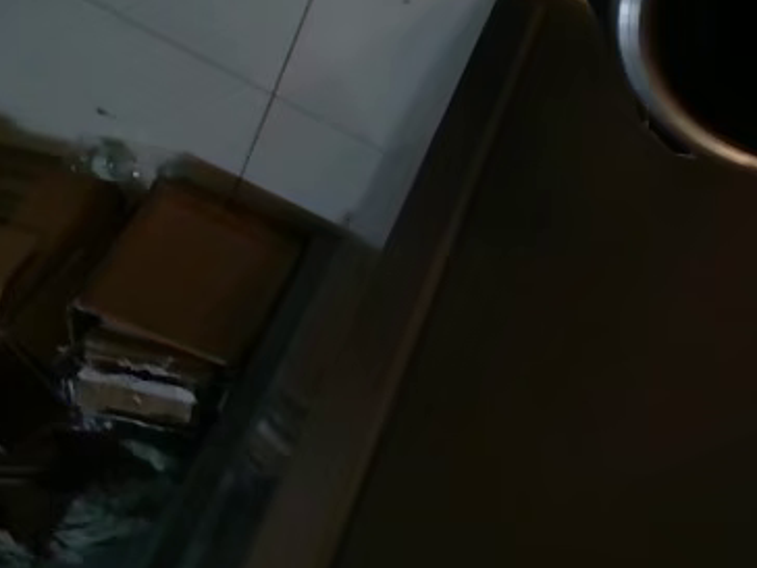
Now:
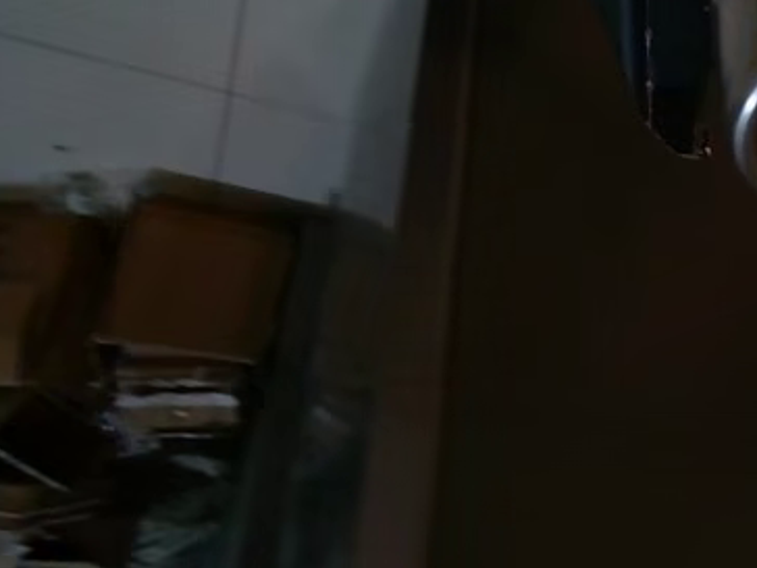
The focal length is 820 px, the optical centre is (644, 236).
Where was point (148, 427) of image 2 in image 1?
[102, 406]
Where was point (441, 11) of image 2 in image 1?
[486, 60]
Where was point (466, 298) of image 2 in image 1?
[431, 348]
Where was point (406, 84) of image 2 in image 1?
[433, 121]
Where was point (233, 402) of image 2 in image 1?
[192, 400]
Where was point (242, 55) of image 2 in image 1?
[293, 62]
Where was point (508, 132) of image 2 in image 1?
[521, 191]
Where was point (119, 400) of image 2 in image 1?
[82, 372]
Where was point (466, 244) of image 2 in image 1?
[447, 293]
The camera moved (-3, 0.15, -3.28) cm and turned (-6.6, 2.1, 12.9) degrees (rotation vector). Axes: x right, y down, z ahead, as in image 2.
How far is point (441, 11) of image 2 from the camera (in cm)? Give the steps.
In image 1: (486, 60)
Lens distortion: small
Corrected for the turn = (486, 60) rotated by (6.6, -2.1, -12.9) degrees = (402, 2)
Parallax in x = 402 − 441 = -39 px
Pixels from centre = 402 − 644 = -242 px
Depth = (focal length × move right − pixels from centre × move ahead) / parallax = (820 × (-3) − (-242) × (-3.28)) / (-39) = (-2460 − 793.76) / (-39) = -3253.76 / (-39) = 83.4 cm
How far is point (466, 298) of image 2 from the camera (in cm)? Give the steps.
In image 1: (431, 348)
Lens distortion: small
Corrected for the turn = (431, 348) rotated by (6.6, -2.1, -12.9) degrees = (422, 302)
Parallax in x = 422 − 466 = -44 px
Pixels from centre = 422 − 644 = -222 px
Depth = (focal length × move right − pixels from centre × move ahead) / parallax = (820 × (-3) − (-222) × (-3.28)) / (-44) = (-2460 − 728.16) / (-44) = -3188.16 / (-44) = 72.5 cm
